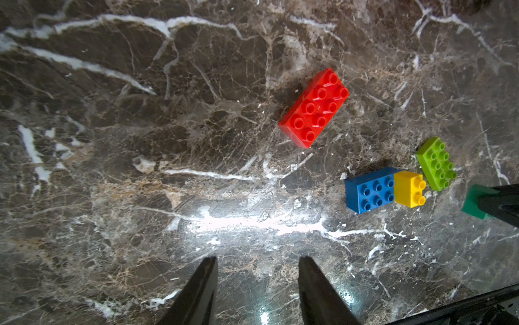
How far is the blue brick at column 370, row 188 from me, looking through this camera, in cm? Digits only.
19.4
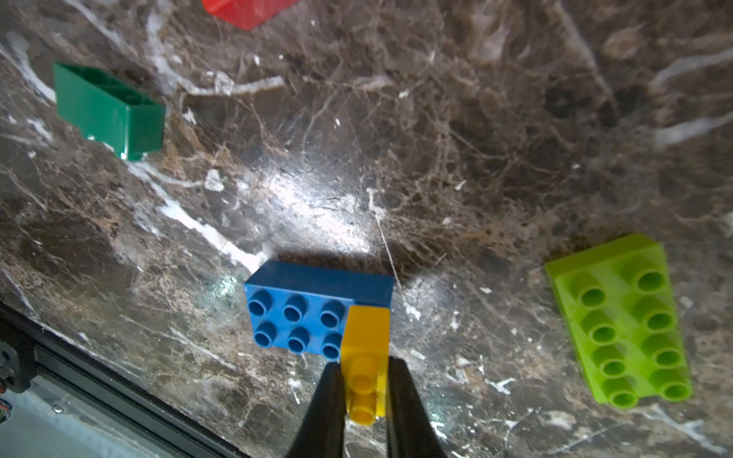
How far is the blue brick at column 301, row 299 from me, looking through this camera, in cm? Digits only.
10.7
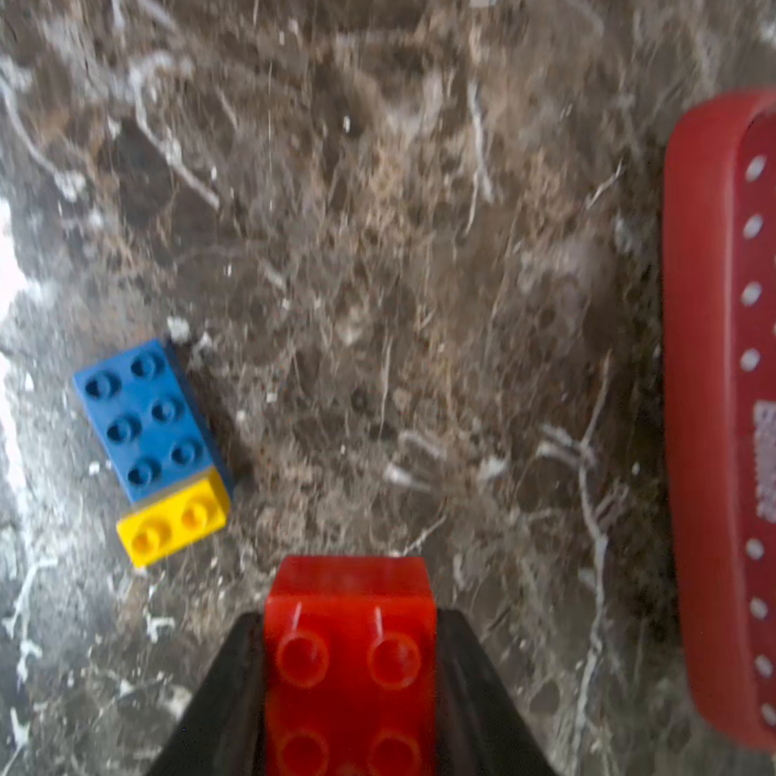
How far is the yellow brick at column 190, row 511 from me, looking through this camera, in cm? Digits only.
15.1
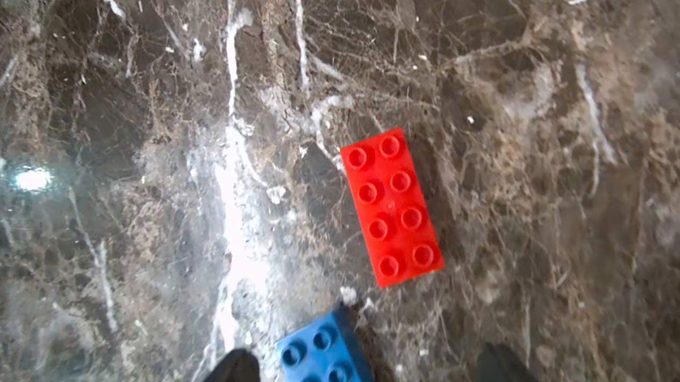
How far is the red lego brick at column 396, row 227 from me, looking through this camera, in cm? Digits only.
16.6
